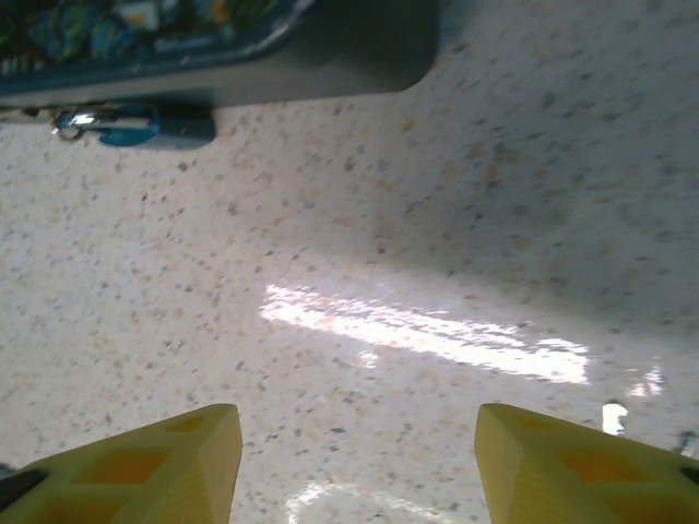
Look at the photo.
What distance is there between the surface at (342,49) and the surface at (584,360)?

About 10.7 centimeters.

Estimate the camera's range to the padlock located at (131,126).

About 11.5 centimeters.

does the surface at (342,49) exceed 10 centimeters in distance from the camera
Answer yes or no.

No.

